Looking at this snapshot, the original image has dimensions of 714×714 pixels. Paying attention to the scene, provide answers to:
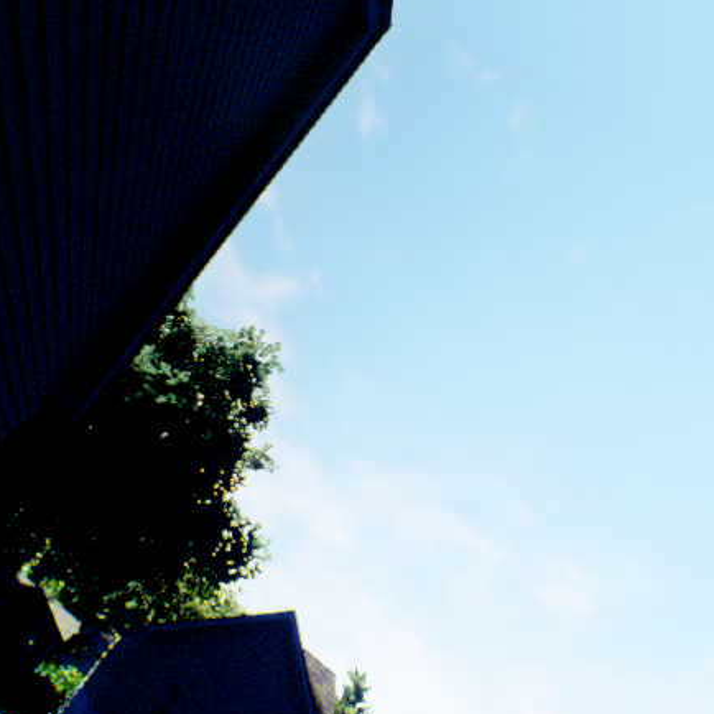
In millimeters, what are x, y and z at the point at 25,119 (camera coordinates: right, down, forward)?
(-2238, -1617, 3484)

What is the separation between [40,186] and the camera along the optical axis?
4107 mm

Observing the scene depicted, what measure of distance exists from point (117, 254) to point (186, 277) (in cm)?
132

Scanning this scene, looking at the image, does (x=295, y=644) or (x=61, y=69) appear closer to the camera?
(x=61, y=69)

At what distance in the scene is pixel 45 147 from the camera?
3.83 m

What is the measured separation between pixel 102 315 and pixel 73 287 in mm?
1279

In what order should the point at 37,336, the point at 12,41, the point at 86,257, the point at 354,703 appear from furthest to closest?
the point at 354,703 > the point at 37,336 > the point at 86,257 > the point at 12,41

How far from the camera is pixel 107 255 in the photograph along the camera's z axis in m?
5.88

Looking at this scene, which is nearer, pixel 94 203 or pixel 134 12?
pixel 134 12

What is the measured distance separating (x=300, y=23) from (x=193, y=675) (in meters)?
27.3

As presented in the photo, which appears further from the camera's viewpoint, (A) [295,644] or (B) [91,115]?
(A) [295,644]

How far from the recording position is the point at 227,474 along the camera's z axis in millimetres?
47200

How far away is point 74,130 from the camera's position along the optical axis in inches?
156

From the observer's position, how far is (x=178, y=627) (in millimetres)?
25024

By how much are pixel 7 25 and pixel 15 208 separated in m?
1.54

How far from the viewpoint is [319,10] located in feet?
18.7

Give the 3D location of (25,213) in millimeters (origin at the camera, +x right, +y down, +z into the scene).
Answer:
(-2671, -1176, 4201)

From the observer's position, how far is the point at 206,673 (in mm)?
25102

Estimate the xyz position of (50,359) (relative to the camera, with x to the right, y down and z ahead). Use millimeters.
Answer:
(-3865, 1, 6670)

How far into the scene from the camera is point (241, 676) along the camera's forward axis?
25.6m

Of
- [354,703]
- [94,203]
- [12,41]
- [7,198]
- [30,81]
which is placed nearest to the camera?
[12,41]

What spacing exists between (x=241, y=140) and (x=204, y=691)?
26090mm

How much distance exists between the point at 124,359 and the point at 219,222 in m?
2.53
